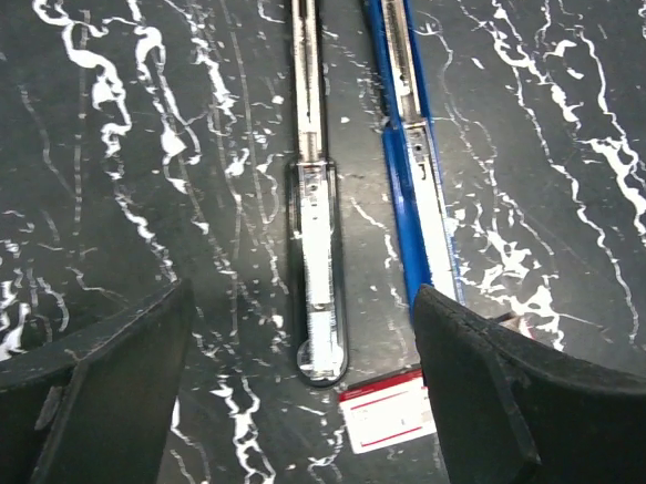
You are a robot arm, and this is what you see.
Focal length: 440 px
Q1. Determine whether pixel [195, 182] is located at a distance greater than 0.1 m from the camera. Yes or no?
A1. yes

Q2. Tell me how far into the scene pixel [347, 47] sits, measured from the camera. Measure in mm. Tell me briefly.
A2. In camera coordinates, pixel [347, 47] has a depth of 305 mm.

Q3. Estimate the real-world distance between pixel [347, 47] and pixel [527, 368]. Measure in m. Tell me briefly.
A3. Measured point to point, pixel [347, 47] and pixel [527, 368] are 0.279 m apart.

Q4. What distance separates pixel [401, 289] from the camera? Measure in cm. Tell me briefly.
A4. The z-distance from the camera to pixel [401, 289] is 30.4 cm.

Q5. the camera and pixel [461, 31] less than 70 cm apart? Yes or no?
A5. yes

